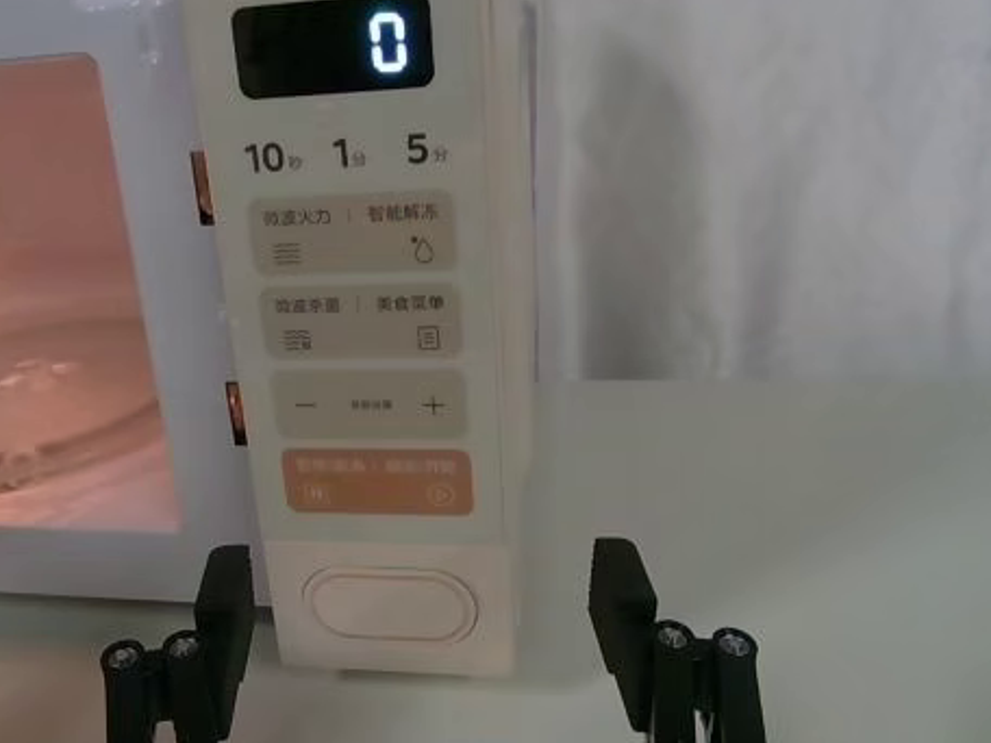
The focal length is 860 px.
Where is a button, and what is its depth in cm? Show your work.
Pixel: (387, 605)
Edge pixels: (309, 605), (477, 605)
Span in the image = 477 - 309 = 168 px
Actual span ≈ 5.5 cm
Distance from the camera = focal length * actual span / span in the image = 860 * 5.5 / 168 = 28.2 cm
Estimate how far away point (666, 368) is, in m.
0.591
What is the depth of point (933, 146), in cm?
51.2
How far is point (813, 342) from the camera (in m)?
0.564
